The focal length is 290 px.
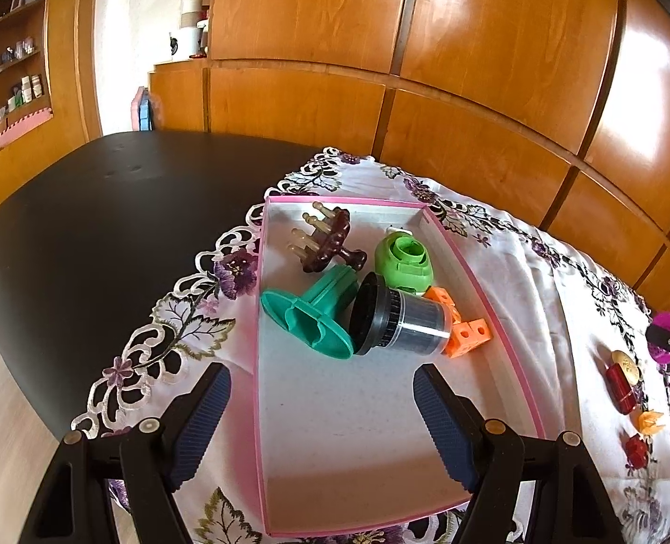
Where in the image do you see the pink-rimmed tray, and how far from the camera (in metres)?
(500, 337), 0.210 metres

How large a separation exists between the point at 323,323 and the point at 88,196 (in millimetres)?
455

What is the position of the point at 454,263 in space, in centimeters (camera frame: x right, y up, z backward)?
(12.2, 1.0, -27.9)

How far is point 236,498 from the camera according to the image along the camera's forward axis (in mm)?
125

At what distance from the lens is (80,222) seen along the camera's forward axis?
289mm

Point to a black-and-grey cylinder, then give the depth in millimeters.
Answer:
(398, 321), 186 millimeters

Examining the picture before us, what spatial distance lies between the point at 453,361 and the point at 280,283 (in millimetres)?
162

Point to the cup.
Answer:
(667, 330)

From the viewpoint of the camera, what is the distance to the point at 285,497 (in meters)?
0.130

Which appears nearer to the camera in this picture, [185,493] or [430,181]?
[185,493]

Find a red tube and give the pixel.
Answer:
(619, 385)

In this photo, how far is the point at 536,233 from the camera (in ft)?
1.436

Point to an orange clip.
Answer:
(649,421)

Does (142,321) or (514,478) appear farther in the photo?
(142,321)

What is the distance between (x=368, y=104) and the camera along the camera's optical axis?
18.45 inches

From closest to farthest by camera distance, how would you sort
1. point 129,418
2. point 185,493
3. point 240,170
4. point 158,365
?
point 185,493, point 129,418, point 158,365, point 240,170

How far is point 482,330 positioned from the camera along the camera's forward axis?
21.9 centimetres

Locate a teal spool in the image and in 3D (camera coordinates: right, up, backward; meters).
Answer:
(311, 314), at (-0.015, -0.027, -0.188)

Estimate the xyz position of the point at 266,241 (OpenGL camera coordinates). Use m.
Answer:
(-0.068, 0.031, -0.285)

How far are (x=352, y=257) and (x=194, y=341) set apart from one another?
0.154 meters

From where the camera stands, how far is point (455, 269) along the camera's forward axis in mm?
277

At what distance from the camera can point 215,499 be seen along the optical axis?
0.401 ft

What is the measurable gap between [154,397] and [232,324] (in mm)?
85
